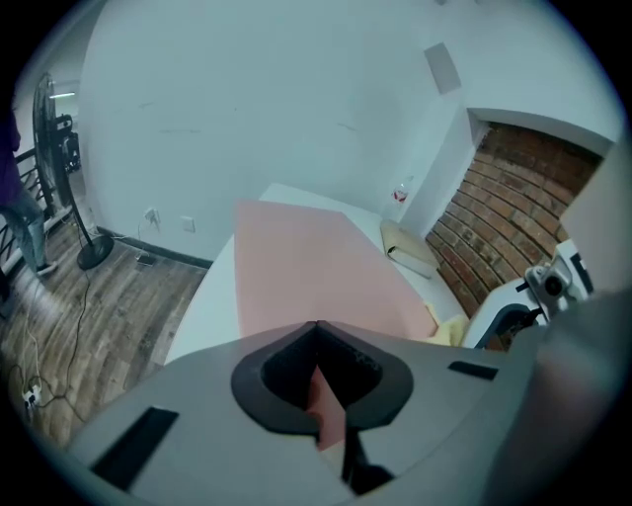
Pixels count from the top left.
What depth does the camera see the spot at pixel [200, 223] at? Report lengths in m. 0.758 meters
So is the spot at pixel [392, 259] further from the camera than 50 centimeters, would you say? No
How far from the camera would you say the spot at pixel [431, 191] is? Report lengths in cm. 55.4 centimeters
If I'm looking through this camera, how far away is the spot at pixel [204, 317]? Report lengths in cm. 13.5 centimeters
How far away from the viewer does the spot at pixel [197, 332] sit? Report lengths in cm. 12.0 centimeters
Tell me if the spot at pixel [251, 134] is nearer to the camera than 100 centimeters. Yes
